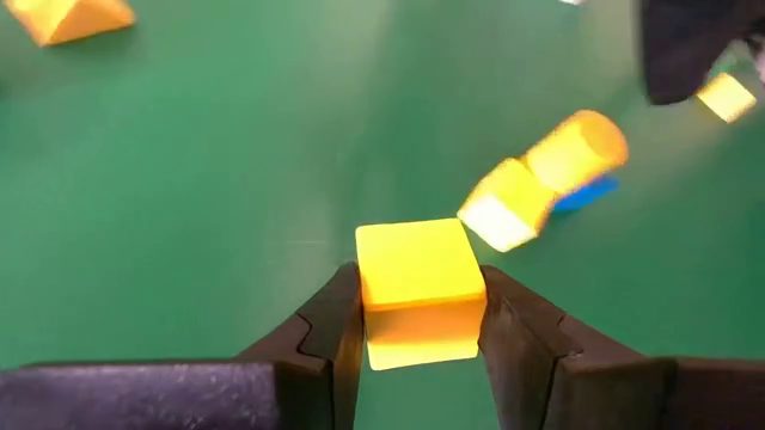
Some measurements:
**width of the small yellow block located at x=508, y=204?**
The width across the small yellow block located at x=508, y=204 works out to 0.035 meters.

**If you measured from the camera, would the small yellow block located at x=508, y=204 or the small blue block located at x=586, y=198 be closer?**
Between the small yellow block located at x=508, y=204 and the small blue block located at x=586, y=198, the one more in the foreground is the small yellow block.

**So how far is the small yellow block located at x=508, y=204 from the small blue block located at x=586, y=198?**
The direct distance between the small yellow block located at x=508, y=204 and the small blue block located at x=586, y=198 works out to 0.071 meters.

**Estimate the distance between the camera and the yellow cylinder located at x=580, y=151.**
The z-distance from the camera to the yellow cylinder located at x=580, y=151 is 0.171 meters.

